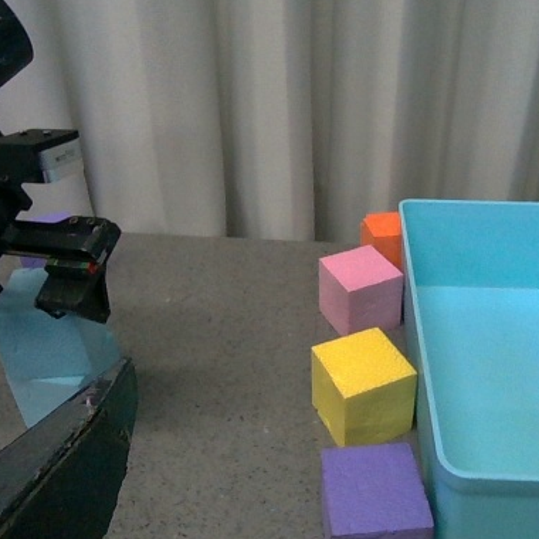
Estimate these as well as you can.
What horizontal-and-vertical displacement aligns the gripper with the purple cube at 378,522? A rough figure will do. Use a full sentence. -> Relative to where the gripper currently aims, the purple cube at 378,522 lies 1 inch to the right and 8 inches down.
Measured only along the gripper's pointing direction, how far away from the fingertips is the purple cube at 378,522? A rough figure will do. Use a full sentence. -> The fingertips would draw level with the purple cube at 378,522 after a forward move of 5 inches.
